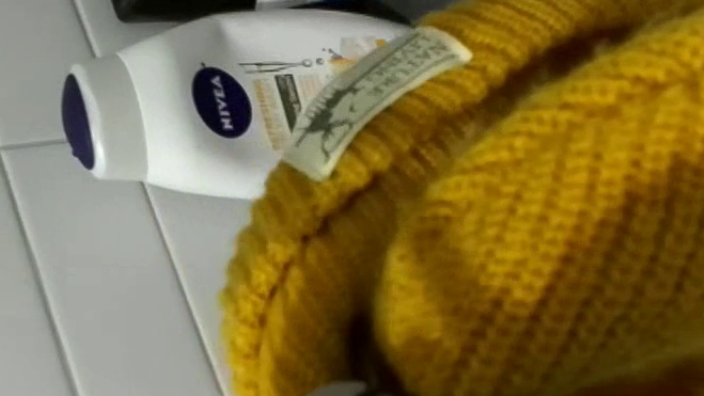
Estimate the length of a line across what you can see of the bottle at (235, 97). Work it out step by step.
Physical size ≈ 10.7 cm
Opposite edges: (231, 13), (240, 197)
Size in pixels = √((240 − 231)² + (197 − 13)²) = 184 px
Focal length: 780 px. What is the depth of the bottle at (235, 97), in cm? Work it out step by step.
Distance from the camera = focal length × physical size ÷ size in pixels = 780 × 10.7 ÷ 184 = 45.4 cm
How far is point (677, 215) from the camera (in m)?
0.117
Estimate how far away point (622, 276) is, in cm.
11.9
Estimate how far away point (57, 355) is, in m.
0.394
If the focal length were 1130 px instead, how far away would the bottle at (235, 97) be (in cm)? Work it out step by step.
Distance from the camera = focal length × physical size ÷ size in pixels = 1130 × 10.7 ÷ 184 = 65.7 cm
